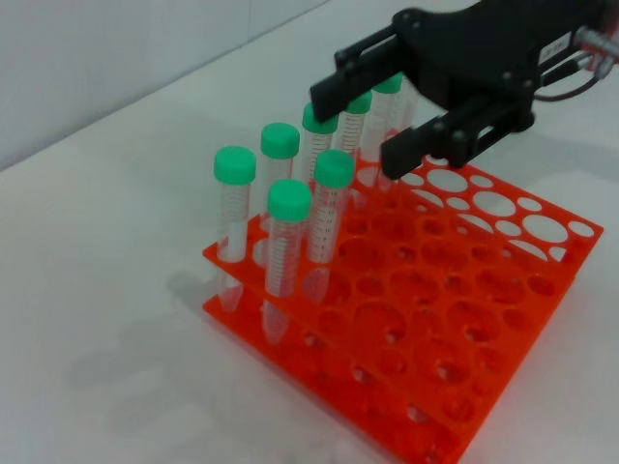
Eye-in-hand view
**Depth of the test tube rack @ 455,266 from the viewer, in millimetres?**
Roughly 363 millimetres.

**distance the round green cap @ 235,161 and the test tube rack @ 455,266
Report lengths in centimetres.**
They're about 16.2 centimetres apart.

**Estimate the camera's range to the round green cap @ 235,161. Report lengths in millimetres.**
Somewhere near 275 millimetres.

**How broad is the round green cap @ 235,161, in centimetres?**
The round green cap @ 235,161: about 1.9 centimetres.

